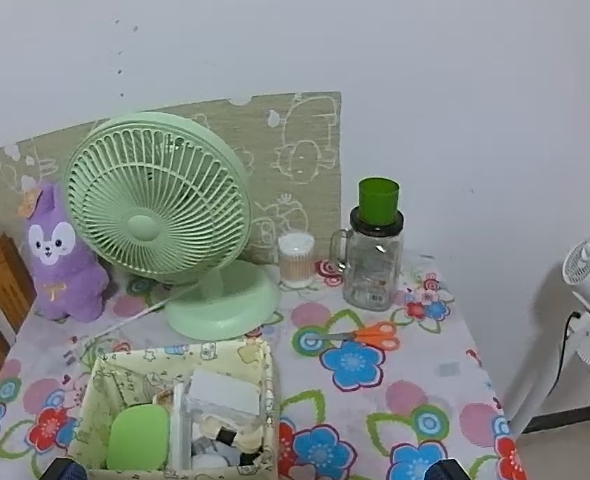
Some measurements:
Question: How far back from the lens is the point at (x=36, y=405) in cm? Tell me briefly.
Answer: Estimated at 48.2 cm.

Question: Going by depth from the camera, is the point at (x=172, y=434) the nearer one relative to the point at (x=130, y=92)?
Answer: yes

Question: the point at (x=579, y=151) vs the point at (x=379, y=227), which is further away
Tell me briefly.
Answer: It's the point at (x=579, y=151).

